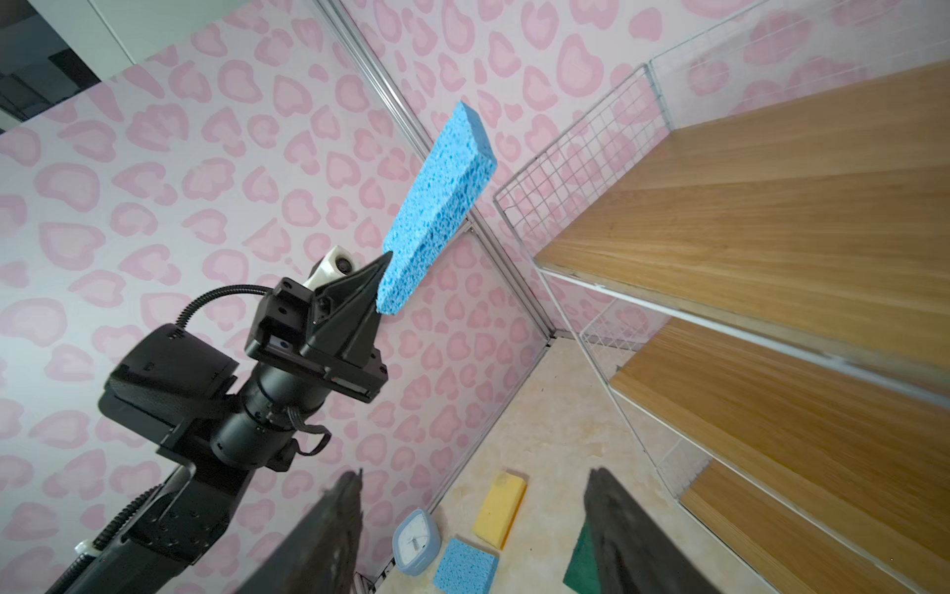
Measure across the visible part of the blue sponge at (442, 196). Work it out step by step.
Physical span ≈ 12.5 cm
Edge pixels: (378, 310), (482, 126)
Span in pixels = √((482 - 378)² + (310 - 126)²) = 211 px
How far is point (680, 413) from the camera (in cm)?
30.2
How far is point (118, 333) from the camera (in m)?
0.556
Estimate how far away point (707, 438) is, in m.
0.273
